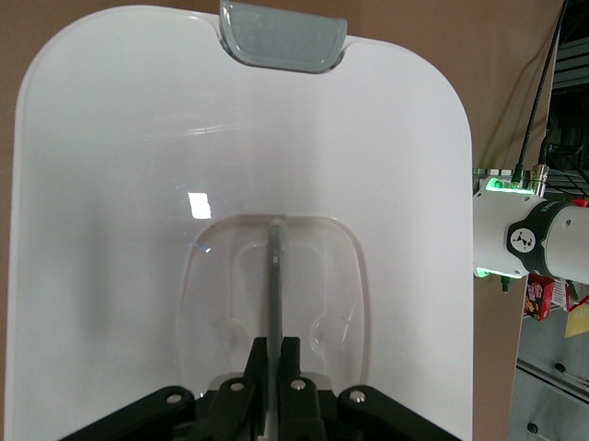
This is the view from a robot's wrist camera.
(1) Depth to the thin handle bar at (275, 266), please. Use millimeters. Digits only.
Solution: 174
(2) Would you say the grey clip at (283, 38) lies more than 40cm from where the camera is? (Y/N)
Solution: N.
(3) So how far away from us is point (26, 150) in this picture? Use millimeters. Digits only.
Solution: 151
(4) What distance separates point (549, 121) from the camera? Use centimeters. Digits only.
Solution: 74.3
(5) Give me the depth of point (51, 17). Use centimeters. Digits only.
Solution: 30.0
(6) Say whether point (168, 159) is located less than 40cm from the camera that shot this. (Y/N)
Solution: Y.
